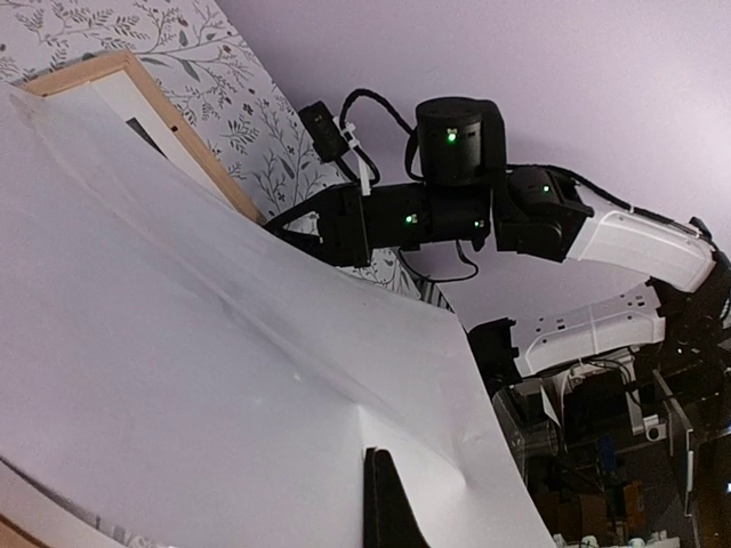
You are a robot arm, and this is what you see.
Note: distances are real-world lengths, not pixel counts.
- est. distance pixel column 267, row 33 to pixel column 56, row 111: 15.4 in
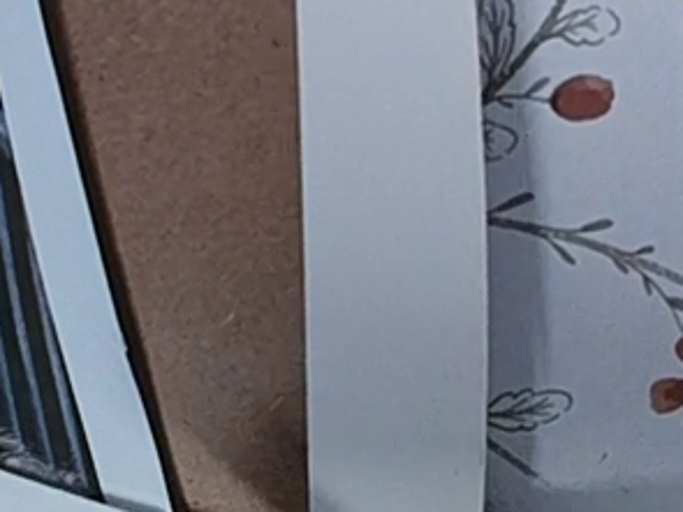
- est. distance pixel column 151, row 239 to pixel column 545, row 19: 2.6 in
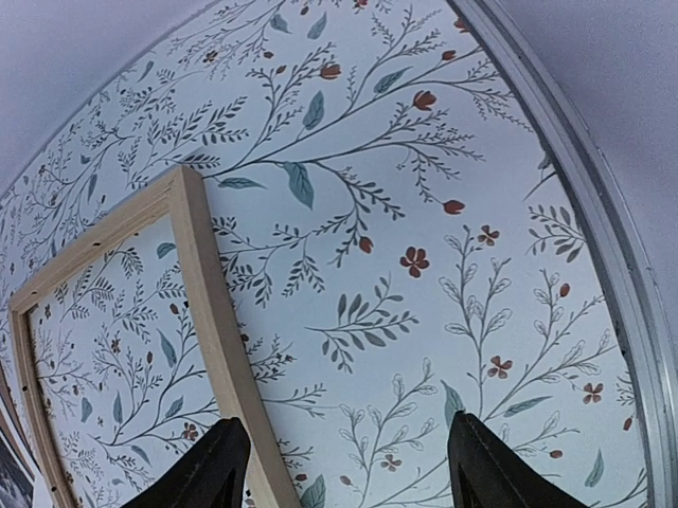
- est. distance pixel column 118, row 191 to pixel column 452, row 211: 11.5 in
